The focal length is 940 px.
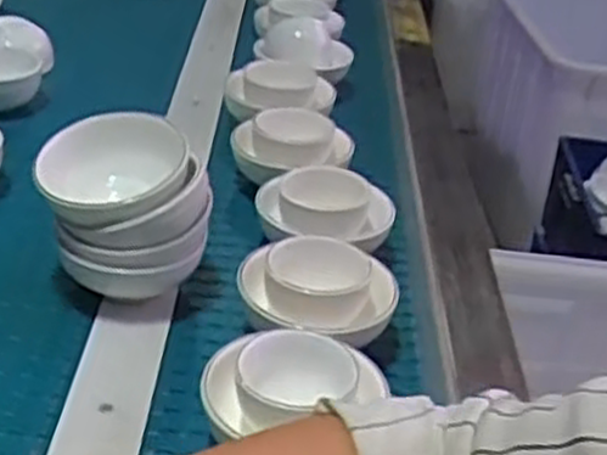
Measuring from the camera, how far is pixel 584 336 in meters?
1.18

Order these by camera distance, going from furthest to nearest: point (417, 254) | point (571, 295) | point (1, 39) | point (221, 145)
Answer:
1. point (571, 295)
2. point (1, 39)
3. point (221, 145)
4. point (417, 254)

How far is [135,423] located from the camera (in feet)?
2.04

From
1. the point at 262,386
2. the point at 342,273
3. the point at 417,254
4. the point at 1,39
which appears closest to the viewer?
the point at 262,386

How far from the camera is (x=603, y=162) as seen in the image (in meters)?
1.81

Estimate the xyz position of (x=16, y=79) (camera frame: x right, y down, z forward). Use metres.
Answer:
(-0.288, -0.148, 0.935)

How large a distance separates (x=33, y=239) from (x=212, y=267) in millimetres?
152

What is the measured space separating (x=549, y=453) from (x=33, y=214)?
0.60 meters

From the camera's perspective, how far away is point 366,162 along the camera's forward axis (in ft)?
3.68

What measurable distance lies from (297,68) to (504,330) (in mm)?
421

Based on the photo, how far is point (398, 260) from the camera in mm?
805

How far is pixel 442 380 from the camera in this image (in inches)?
27.47

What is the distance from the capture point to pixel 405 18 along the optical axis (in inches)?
60.87

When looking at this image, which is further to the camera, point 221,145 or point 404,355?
point 221,145

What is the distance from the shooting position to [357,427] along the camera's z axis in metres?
0.36

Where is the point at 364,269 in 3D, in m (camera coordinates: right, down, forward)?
(0.043, 0.030, 0.676)

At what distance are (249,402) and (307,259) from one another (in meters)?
0.14

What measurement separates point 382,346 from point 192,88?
472 mm

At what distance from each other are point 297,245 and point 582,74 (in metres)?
1.35

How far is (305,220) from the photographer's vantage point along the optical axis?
75.5 cm

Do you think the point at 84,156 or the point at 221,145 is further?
the point at 221,145

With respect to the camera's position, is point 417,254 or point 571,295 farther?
point 571,295

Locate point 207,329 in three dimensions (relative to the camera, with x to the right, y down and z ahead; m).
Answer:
(-0.073, 0.077, 0.709)
